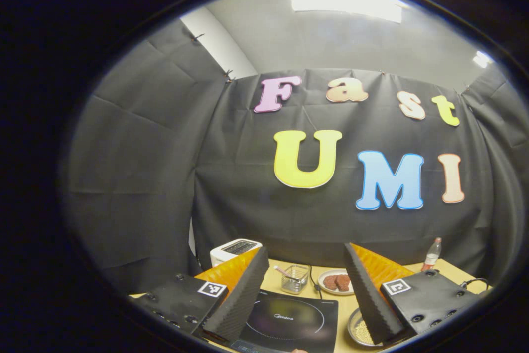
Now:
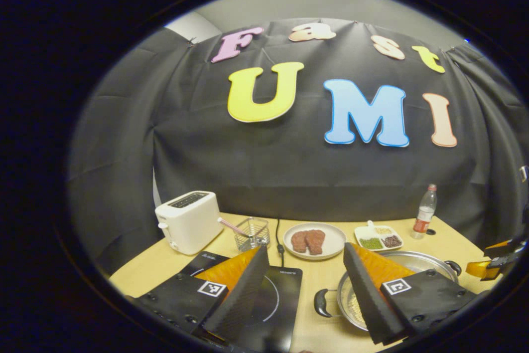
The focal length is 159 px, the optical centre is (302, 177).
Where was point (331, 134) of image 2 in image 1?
[361, 202]
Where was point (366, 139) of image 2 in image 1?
[389, 205]
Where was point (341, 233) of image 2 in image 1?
hidden
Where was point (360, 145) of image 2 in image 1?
[384, 210]
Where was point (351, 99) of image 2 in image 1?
[379, 171]
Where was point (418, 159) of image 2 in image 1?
[429, 216]
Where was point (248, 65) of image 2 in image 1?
[291, 125]
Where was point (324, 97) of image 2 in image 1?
[357, 168]
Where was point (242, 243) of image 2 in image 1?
[285, 282]
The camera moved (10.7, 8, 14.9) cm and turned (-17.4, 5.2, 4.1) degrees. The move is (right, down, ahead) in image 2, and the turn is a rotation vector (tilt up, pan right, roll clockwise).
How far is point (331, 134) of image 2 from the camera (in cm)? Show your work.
In image 1: (361, 202)
Lens distortion: too large to triangulate
Depth by eye ≈ 61.6 cm
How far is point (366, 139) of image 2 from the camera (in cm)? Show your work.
In image 1: (389, 205)
Lens distortion: too large to triangulate
Depth by eye ≈ 60.9 cm
